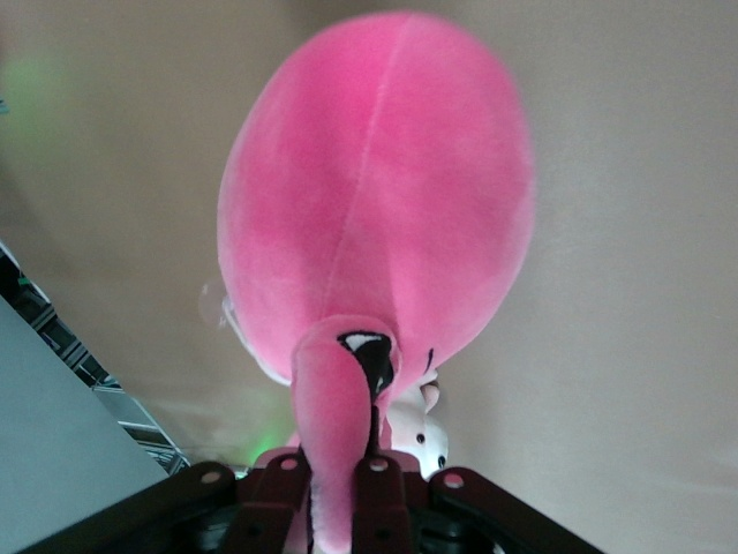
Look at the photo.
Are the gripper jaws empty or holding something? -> The gripper jaws are holding part of a plush toy.
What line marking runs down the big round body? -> A stitched seam
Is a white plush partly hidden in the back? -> Yes, a white plush is partly hidden behind the larger one.
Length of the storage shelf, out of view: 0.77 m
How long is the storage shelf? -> The storage shelf is 0.77 m long.
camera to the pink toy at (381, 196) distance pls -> 16.1 centimetres
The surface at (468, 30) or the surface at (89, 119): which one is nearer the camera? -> the surface at (468, 30)
